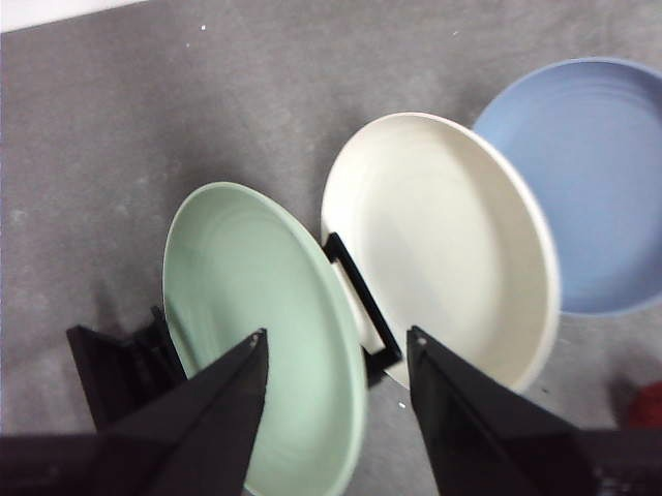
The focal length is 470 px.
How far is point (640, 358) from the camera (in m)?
0.447
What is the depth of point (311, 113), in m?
0.494
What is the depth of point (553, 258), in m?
0.252
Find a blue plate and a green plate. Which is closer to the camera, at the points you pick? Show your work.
Blue plate: at (577, 124), depth: about 38.3 cm
Green plate: at (244, 269), depth: about 31.0 cm
Depths: 31.0 < 38.3
Closer to the camera: green plate
